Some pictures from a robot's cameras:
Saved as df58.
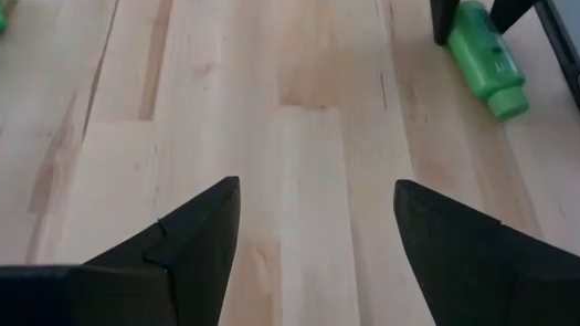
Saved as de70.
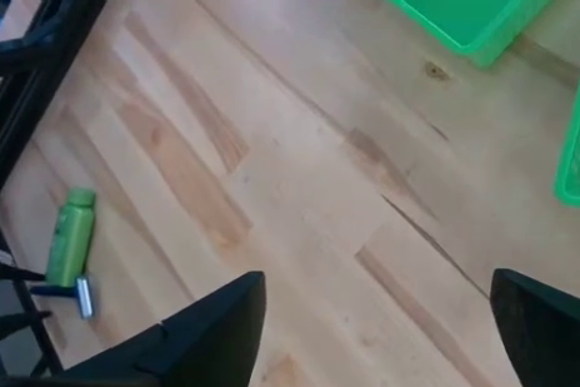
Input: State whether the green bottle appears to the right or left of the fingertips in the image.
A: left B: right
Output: A
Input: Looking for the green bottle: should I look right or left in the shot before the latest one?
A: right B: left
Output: A
